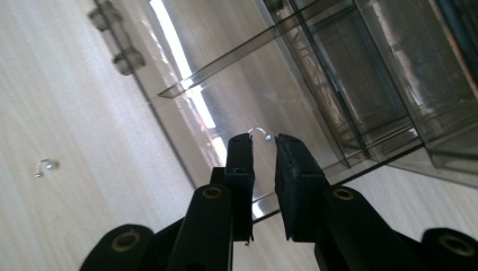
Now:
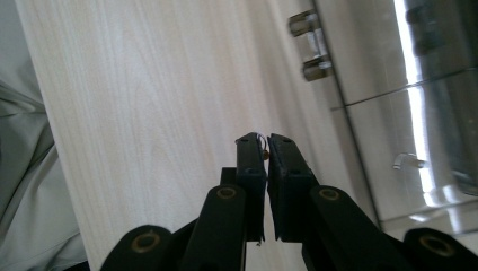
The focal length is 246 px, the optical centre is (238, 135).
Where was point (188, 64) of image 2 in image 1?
[46, 80]
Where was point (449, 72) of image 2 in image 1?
[312, 32]
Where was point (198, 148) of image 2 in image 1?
[74, 162]
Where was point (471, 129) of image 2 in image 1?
[348, 87]
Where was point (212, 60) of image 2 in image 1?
[68, 71]
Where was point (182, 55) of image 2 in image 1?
[38, 72]
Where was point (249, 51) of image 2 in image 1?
[103, 54]
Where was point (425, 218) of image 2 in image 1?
hidden
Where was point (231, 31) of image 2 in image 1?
[81, 37]
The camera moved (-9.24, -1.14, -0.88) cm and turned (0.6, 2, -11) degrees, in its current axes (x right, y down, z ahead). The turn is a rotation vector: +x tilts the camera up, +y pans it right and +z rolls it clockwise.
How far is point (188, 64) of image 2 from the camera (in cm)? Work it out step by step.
Match in image 1: (46, 80)
Lens distortion: small
With the camera's turn undone = (46, 80) rotated by (-0.6, -2, 11) degrees = (47, 44)
Shift in x = 47 − 188 = -141 px
Pixels from centre = 47 − 238 = -191 px
Depth = (focal length × move right − pixels from centre × move ahead) / shift = (246 × (-9.24) − (-191) × (-0.88)) / (-141) = (-2273.04 − 168.08) / (-141) = -2441.12 / (-141) = 17.3 cm
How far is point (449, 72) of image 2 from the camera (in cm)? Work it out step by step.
Match in image 1: (312, 32)
Lens distortion: small
With the camera's turn undone = (312, 32) rotated by (-0.6, -2, 11) degrees = (320, 51)
Shift in x = 320 − 449 = -129 px
Pixels from centre = 320 − 238 = 82 px
Depth = (focal length × move right − pixels from centre × move ahead) / shift = (246 × (-9.24) − 82 × (-0.88)) / (-129) = (-2273.04 − (-72.16)) / (-129) = -2200.88 / (-129) = 17.1 cm
